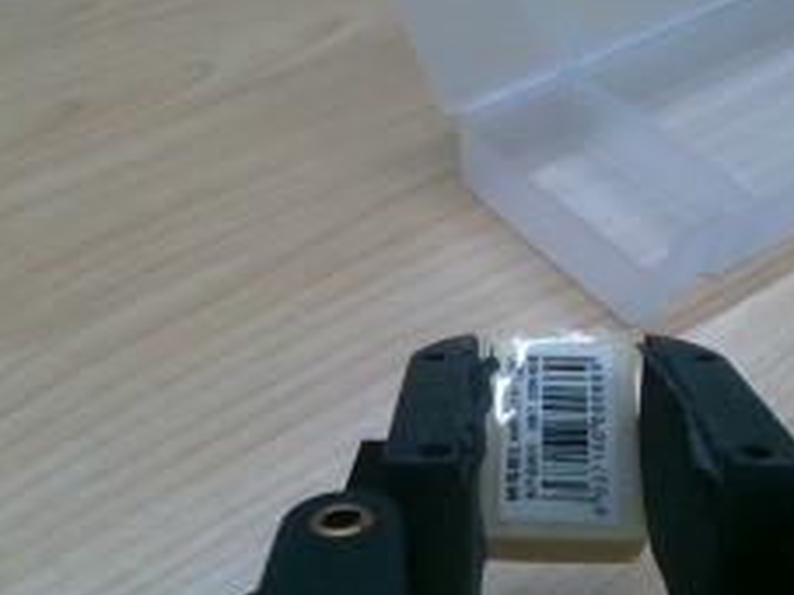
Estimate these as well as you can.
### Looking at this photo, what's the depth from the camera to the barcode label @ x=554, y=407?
The estimated depth of the barcode label @ x=554, y=407 from the camera is 10.4 centimetres.

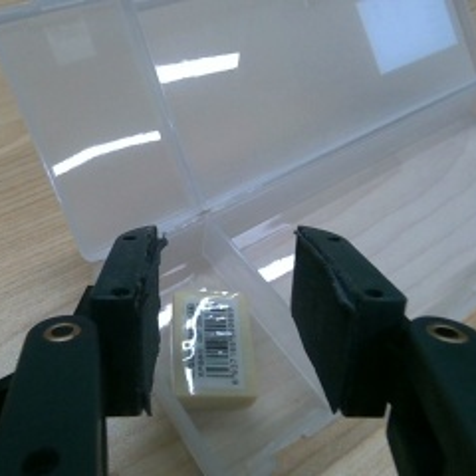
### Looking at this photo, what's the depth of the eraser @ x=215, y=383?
The estimated depth of the eraser @ x=215, y=383 from the camera is 11.8 centimetres.

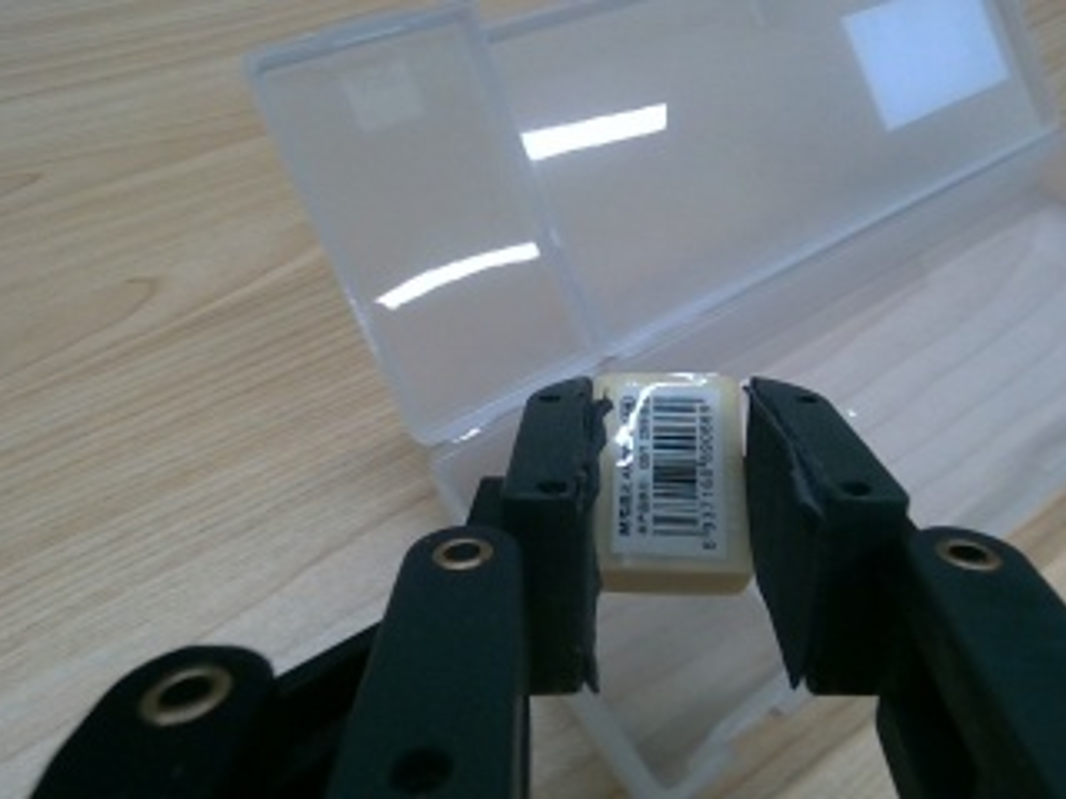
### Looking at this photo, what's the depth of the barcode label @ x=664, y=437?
The estimated depth of the barcode label @ x=664, y=437 from the camera is 10.6 centimetres.

